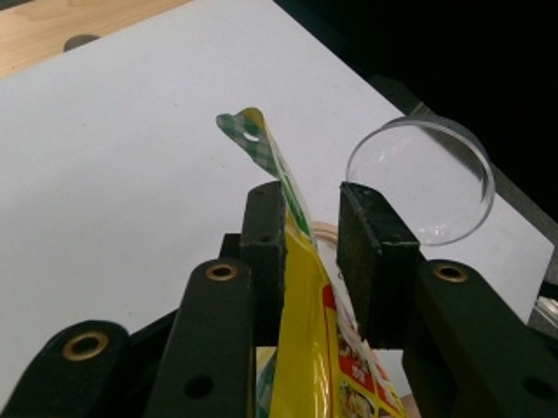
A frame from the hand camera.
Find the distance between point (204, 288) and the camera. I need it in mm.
68 mm.
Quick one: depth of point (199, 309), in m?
0.063 m.
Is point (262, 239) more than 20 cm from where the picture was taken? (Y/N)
N.
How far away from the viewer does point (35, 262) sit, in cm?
26.3 cm.
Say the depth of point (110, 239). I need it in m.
0.287 m.
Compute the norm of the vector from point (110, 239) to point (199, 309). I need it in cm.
25.3 cm.
